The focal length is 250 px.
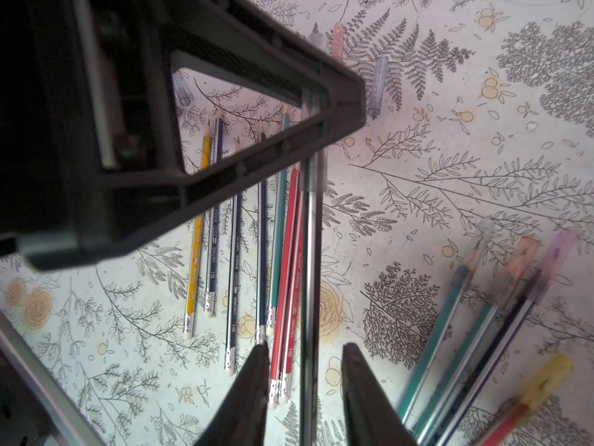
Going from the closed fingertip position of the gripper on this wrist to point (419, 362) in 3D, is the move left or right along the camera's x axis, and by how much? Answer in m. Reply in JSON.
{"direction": "right", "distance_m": 0.076}

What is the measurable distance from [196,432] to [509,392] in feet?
0.71

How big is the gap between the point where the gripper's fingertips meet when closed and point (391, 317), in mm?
100

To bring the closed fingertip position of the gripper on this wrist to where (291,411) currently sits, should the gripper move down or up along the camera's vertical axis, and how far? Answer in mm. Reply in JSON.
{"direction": "down", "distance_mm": 75}

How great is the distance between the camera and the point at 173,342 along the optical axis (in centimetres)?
21.5

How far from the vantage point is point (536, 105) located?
0.573 feet

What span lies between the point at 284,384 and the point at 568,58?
0.986 ft

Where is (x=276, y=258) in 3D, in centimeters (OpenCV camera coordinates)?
(-1.5, 2.5, 19.7)

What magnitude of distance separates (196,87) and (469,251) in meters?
0.28

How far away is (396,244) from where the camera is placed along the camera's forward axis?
181mm

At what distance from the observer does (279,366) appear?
182mm

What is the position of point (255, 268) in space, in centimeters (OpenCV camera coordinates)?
(-3.3, 3.4, 20.7)

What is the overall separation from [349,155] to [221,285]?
147mm

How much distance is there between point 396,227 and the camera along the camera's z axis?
0.602ft

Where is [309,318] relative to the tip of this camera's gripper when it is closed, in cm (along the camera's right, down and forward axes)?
(0.2, -1.5, 0.2)

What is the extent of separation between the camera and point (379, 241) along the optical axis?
0.18m

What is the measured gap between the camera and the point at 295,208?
0.660 ft

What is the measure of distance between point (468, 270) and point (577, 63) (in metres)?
0.16

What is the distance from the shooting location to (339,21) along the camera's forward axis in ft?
0.77

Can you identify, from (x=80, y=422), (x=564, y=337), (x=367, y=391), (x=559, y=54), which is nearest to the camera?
(x=367, y=391)

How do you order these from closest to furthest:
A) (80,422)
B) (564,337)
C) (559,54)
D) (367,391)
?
(367,391), (564,337), (559,54), (80,422)

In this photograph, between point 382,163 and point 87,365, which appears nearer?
point 382,163

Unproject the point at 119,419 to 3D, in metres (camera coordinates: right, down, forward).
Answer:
(-0.148, 0.153, 0.216)

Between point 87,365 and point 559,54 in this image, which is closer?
point 559,54

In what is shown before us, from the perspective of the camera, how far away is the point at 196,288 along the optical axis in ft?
0.71

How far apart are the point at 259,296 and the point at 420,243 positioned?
12.4 cm

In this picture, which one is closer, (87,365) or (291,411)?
(291,411)
